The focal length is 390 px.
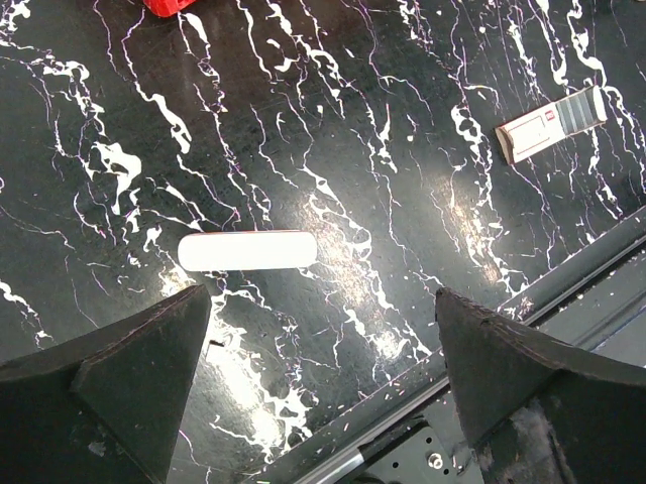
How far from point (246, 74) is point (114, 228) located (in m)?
0.170

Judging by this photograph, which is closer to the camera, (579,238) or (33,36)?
(33,36)

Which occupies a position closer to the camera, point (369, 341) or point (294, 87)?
point (294, 87)

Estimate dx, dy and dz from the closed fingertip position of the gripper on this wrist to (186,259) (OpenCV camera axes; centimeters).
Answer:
(-10.2, -0.9, 14.6)

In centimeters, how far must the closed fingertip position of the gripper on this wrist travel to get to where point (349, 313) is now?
22.3

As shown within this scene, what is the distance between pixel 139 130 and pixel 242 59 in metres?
0.105

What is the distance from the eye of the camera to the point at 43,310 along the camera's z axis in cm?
30.6

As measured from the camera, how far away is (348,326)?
0.367 metres

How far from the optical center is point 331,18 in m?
0.352

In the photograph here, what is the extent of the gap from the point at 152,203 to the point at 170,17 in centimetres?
15.3

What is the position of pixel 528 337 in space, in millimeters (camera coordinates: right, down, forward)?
(50, 22, 96)

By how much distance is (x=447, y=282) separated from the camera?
39.0 centimetres

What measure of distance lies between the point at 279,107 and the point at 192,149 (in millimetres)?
83

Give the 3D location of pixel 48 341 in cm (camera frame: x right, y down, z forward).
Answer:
(-21.8, 7.6, 30.8)

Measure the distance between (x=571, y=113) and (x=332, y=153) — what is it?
265 mm

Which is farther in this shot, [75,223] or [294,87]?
[294,87]

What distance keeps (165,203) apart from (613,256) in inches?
18.94

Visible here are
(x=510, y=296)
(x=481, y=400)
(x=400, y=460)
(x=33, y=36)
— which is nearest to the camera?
(x=481, y=400)

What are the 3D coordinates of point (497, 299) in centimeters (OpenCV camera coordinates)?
(17.8, 5.6, 40.5)

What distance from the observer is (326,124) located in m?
0.354

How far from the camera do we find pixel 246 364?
34.6cm

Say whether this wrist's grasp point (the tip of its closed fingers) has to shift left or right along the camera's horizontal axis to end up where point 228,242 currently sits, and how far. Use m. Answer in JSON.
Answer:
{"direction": "left", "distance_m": 0.070}

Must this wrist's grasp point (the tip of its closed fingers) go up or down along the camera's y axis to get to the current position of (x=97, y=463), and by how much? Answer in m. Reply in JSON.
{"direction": "down", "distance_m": 0.024}

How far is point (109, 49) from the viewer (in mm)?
310

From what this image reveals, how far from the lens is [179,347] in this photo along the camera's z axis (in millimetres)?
120

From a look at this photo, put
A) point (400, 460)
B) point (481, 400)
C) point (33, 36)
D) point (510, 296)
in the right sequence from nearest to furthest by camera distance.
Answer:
point (481, 400), point (33, 36), point (400, 460), point (510, 296)

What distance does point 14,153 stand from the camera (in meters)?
0.297
